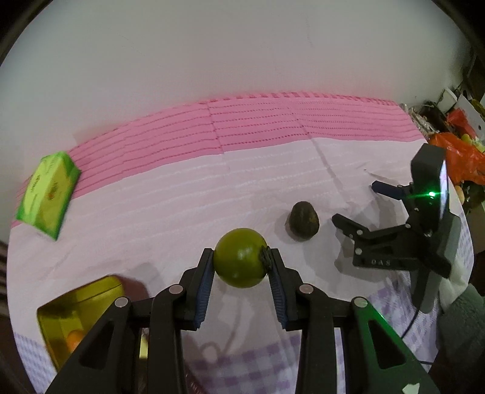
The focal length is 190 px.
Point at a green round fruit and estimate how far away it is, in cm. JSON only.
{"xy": [238, 264], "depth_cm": 10.1}
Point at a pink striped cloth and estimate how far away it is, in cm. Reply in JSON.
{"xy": [251, 121], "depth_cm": 29.4}
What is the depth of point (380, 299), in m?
0.167
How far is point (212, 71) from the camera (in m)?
0.271
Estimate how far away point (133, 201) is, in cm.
21.9
